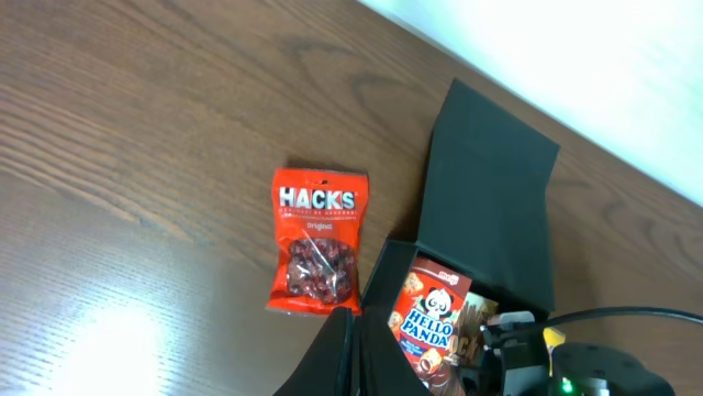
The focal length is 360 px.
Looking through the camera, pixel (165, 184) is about 38.2 cm away.
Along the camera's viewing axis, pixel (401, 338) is 36.1 cm out.
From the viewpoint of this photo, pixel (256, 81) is 41.5 cm away.
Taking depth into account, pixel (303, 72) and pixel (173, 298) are 29.6 cm apart.
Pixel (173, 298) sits 37.9 cm from the camera.
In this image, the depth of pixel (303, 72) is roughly 43.2 cm.
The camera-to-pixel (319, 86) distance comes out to 43.6 cm.
